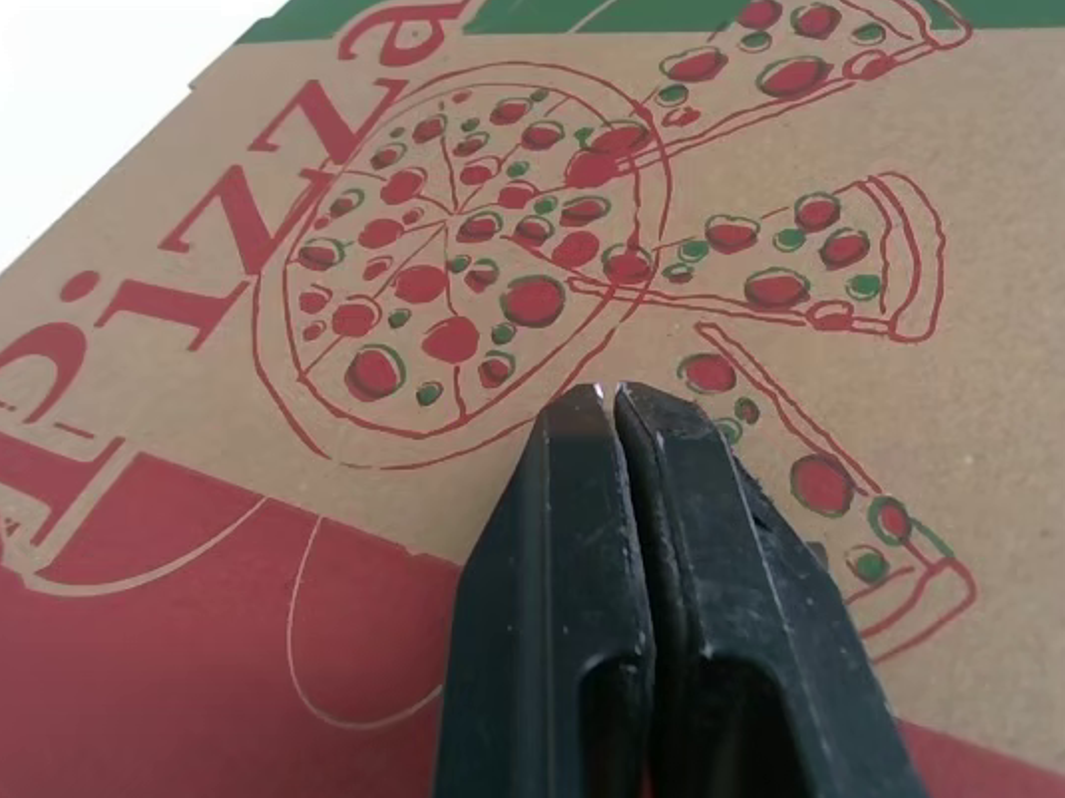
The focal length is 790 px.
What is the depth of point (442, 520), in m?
0.10
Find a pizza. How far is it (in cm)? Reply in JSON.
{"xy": [904, 582], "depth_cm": 8.3}
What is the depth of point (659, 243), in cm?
12.4
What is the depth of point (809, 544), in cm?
8.9
